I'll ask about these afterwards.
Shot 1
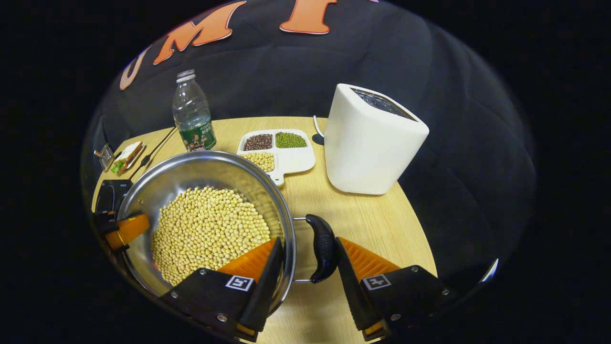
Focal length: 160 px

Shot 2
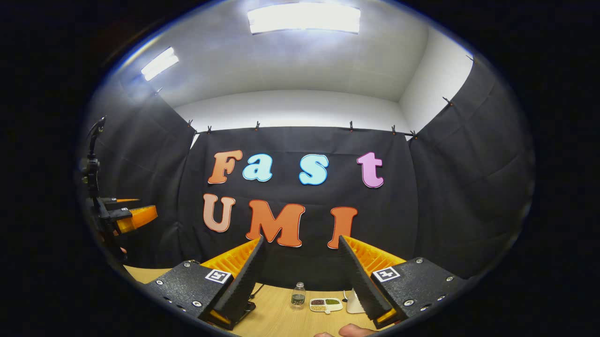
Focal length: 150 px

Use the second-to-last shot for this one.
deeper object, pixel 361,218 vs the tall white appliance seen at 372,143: pixel 361,218
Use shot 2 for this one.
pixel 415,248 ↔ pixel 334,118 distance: 220.8 cm
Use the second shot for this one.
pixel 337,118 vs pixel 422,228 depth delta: 153.2 cm
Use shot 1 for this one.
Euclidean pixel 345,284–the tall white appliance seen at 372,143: 17.2 cm
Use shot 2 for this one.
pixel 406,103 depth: 213.8 cm
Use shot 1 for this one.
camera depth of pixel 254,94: 44.1 cm
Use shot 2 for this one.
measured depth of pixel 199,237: 79.6 cm
